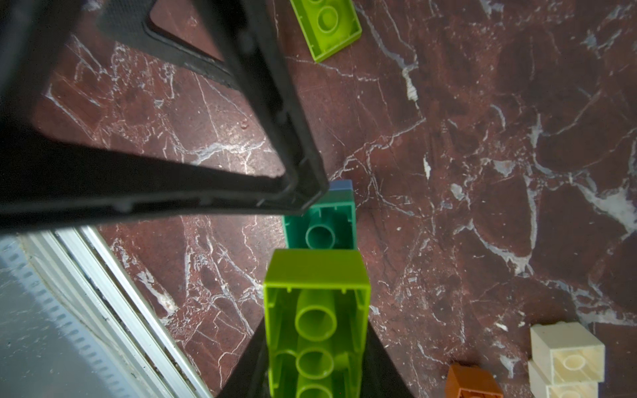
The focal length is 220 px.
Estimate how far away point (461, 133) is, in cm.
15.1
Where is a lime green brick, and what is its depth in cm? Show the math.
Position in the image: (317, 289)
Edge pixels: (265, 323), (367, 323)
Span in pixels = 367 - 265 = 102 px
Physical span ≈ 3.1 cm
Distance from the camera = focal length · physical span / span in pixels = 220 · 3.1 / 102 = 6.7 cm
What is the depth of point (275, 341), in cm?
7.5
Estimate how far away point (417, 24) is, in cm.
13.9
